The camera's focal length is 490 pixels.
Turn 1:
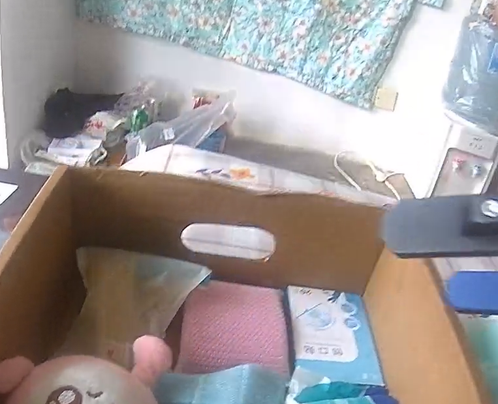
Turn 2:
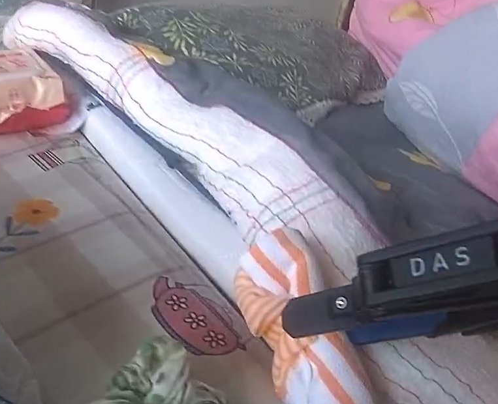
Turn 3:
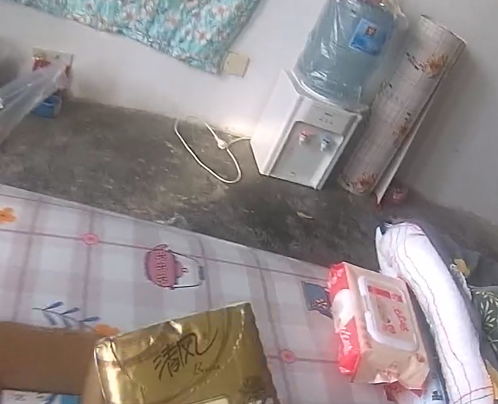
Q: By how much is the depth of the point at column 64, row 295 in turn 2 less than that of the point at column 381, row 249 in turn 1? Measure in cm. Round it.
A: 13 centimeters
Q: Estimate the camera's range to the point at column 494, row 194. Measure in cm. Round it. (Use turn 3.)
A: around 229 centimeters
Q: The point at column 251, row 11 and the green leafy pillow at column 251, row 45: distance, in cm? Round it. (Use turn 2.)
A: around 21 centimeters
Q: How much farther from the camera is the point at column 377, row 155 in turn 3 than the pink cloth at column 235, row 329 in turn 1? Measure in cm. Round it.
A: 155 centimeters
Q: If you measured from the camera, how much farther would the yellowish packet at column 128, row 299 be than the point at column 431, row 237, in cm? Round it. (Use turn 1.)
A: around 21 centimeters
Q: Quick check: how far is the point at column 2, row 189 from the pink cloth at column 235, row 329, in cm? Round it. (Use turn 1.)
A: around 46 centimeters
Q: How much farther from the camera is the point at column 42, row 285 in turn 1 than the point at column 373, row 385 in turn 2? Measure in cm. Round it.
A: 7 centimeters
